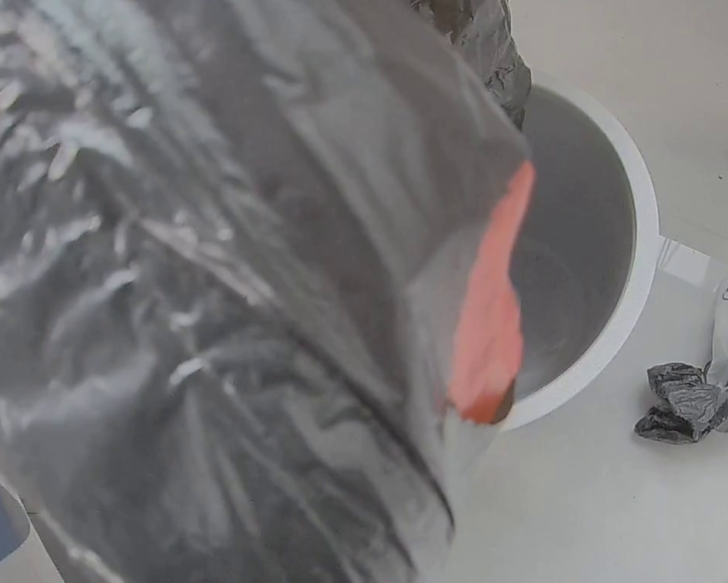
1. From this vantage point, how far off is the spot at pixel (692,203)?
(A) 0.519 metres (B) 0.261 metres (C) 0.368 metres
C
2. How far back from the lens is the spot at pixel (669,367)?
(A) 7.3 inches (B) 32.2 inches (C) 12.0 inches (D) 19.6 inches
C
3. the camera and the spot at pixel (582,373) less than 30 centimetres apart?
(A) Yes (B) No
A
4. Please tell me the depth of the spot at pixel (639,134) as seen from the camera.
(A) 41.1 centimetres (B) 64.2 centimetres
A
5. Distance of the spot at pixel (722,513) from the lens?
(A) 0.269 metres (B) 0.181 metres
A
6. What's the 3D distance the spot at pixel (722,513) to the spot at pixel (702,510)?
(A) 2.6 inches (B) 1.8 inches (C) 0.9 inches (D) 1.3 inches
C
